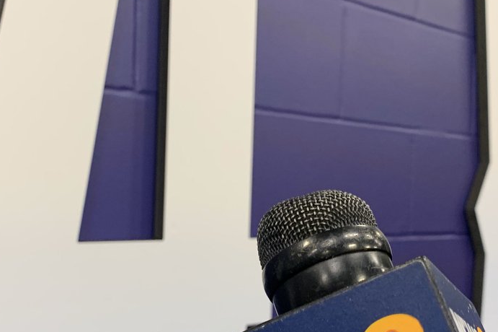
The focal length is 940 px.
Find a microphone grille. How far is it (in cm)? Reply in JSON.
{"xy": [309, 219], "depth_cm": 36.3}
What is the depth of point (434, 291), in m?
0.335
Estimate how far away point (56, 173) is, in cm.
54.3
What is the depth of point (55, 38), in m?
0.541
